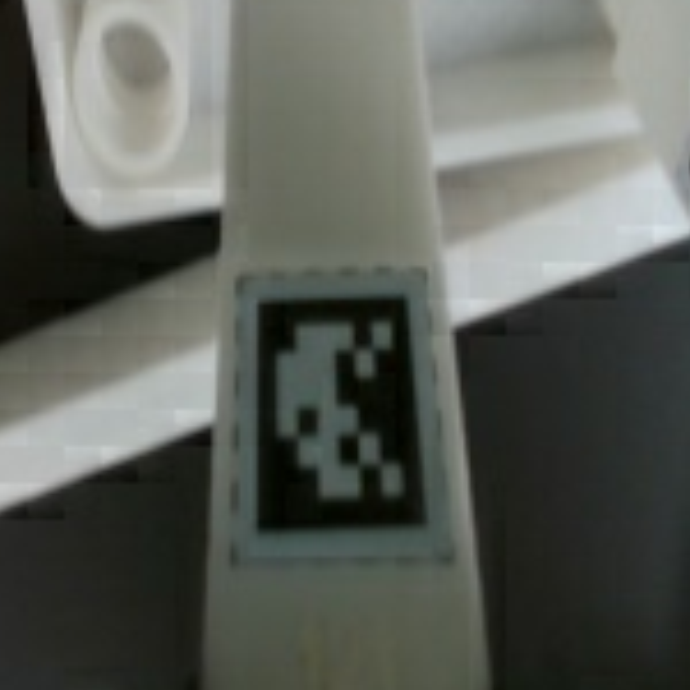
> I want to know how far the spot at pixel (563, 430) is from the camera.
From where the picture was taken, the spot at pixel (563, 430) is about 32.5 centimetres away.
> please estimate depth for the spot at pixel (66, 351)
In camera coordinates, the spot at pixel (66, 351) has a depth of 26.0 centimetres.
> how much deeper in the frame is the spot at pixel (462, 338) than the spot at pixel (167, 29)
The distance from the camera to the spot at pixel (462, 338) exceeds that to the spot at pixel (167, 29) by 8.6 centimetres.
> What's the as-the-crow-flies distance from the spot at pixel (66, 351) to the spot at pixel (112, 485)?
The spot at pixel (112, 485) lies at a distance from the spot at pixel (66, 351) of about 5.3 centimetres.
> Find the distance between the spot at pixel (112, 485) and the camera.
Relative to the camera, the spot at pixel (112, 485) sits at a depth of 30.1 centimetres.
